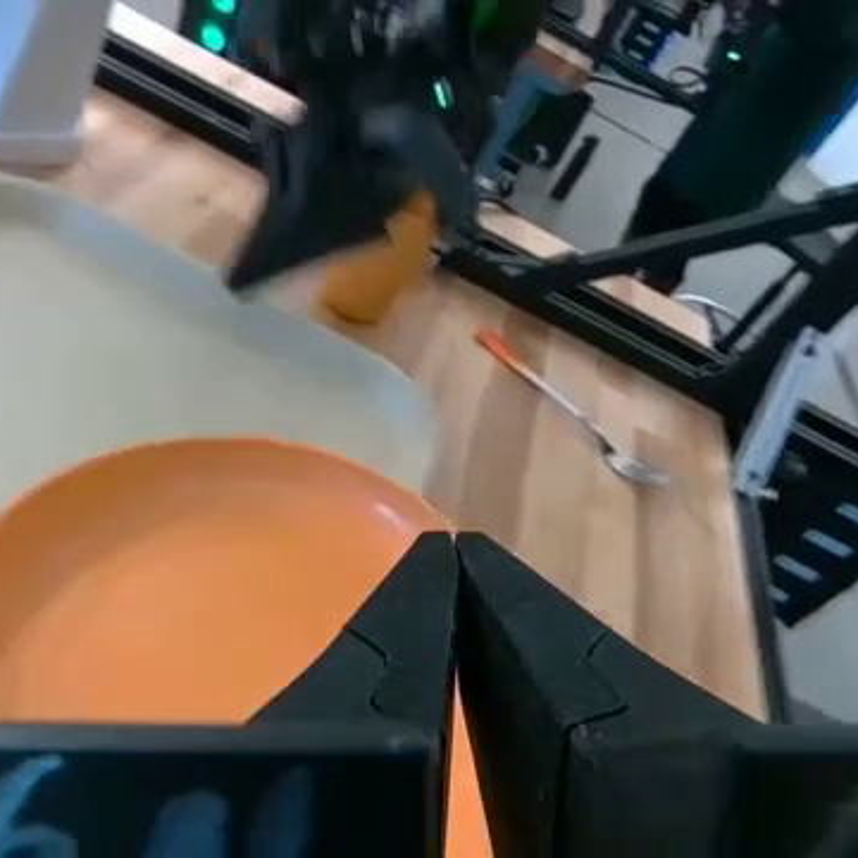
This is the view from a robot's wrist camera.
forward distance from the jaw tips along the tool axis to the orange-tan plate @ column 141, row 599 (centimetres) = 21.5
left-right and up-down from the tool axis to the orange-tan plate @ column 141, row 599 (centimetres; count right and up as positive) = (-12.6, -13.9)
